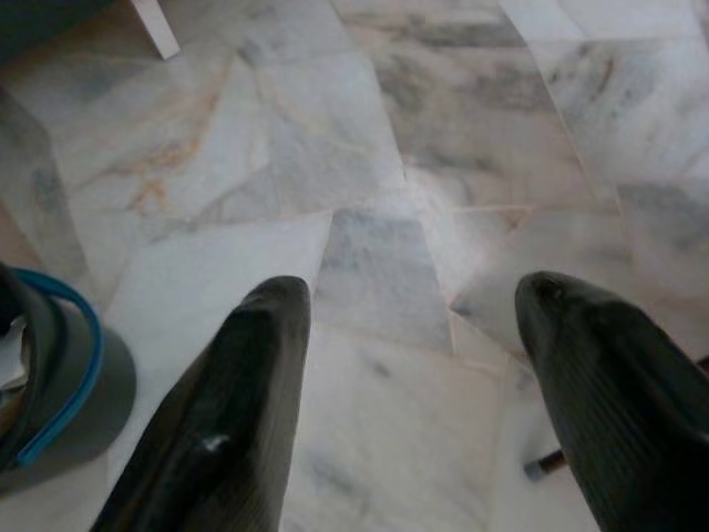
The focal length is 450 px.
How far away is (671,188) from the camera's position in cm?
84.4

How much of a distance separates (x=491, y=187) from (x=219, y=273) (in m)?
0.498

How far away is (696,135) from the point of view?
33.93 inches

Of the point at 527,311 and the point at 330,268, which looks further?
the point at 330,268

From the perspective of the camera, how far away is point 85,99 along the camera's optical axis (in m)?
0.823

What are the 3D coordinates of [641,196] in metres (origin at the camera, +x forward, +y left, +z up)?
(0.837, -0.546, 0.122)

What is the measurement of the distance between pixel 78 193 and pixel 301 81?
448 mm

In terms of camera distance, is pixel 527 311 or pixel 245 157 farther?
pixel 245 157

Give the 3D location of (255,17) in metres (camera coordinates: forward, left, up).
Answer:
(0.853, 0.188, 0.469)

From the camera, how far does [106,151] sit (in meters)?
0.803

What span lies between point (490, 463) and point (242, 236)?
0.537m

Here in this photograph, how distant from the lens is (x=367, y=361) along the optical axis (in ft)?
2.309

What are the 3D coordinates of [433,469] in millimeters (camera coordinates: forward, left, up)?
(674, -122, -316)

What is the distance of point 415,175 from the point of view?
79.3 cm

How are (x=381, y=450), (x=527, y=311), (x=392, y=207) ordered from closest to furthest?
(x=527, y=311) → (x=381, y=450) → (x=392, y=207)

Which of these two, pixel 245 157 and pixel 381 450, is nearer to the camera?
pixel 381 450

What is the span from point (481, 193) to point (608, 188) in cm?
25.3

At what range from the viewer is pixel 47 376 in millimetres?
439

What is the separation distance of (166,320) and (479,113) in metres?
0.661

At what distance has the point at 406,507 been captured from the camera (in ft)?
2.153

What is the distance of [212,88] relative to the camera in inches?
32.36

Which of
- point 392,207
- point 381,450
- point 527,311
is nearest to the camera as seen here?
point 527,311

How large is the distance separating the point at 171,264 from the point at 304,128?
331 mm
